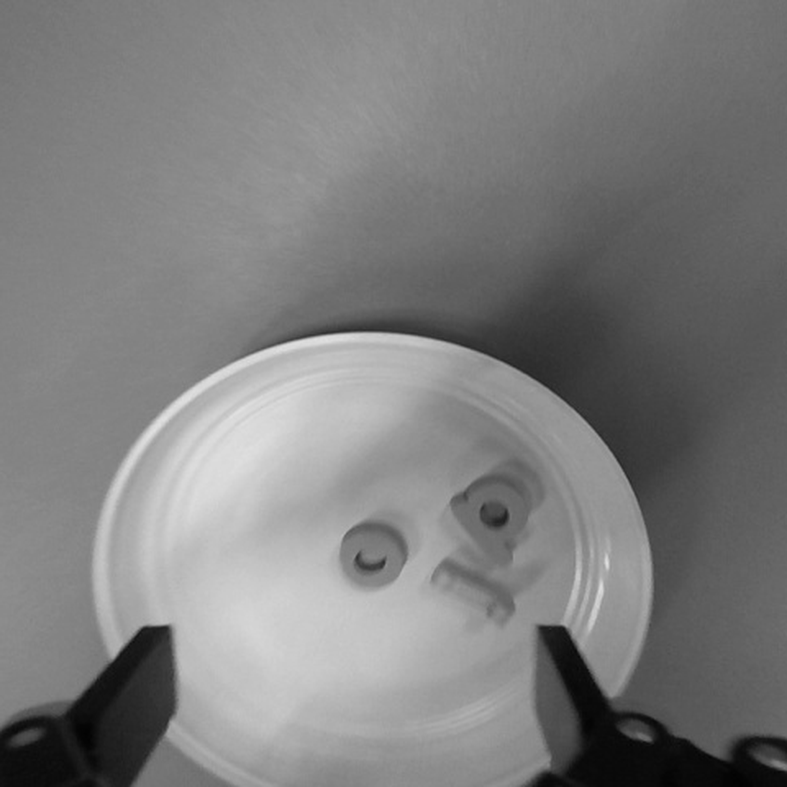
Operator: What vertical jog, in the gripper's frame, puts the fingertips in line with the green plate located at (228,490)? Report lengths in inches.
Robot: 0.9 inches up
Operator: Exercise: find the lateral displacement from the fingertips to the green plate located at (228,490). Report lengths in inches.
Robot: 2.1 inches to the left
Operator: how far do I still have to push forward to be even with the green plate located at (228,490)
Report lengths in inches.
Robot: 2.9 inches
